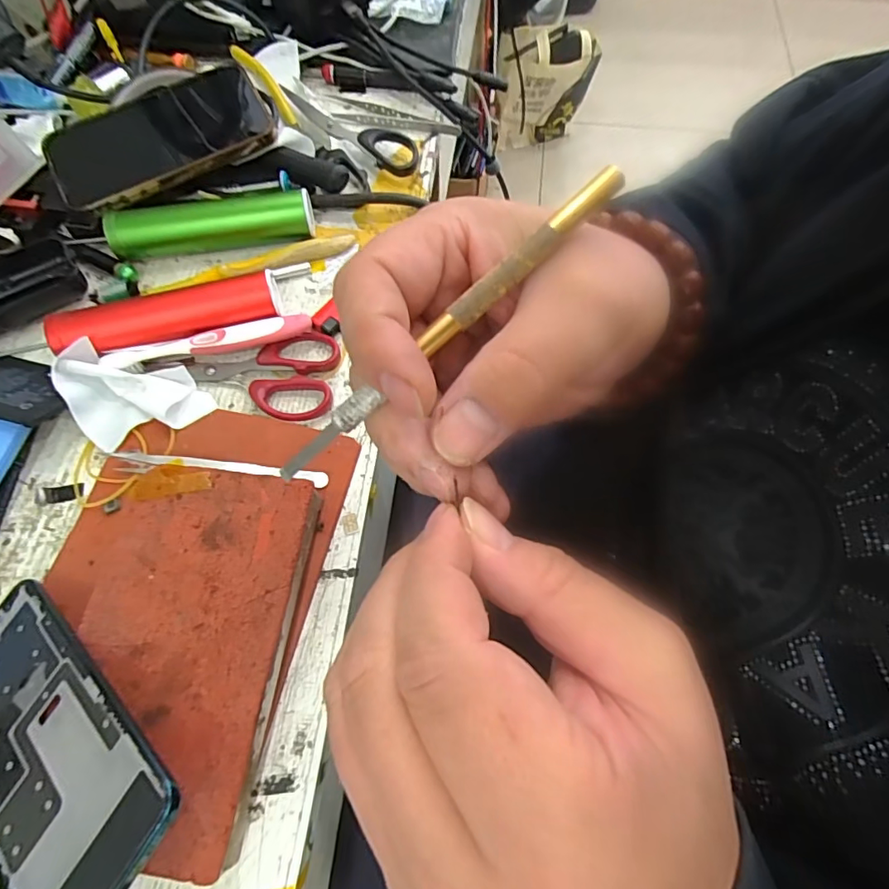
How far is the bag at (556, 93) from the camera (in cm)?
145.6
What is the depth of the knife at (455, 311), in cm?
15.3
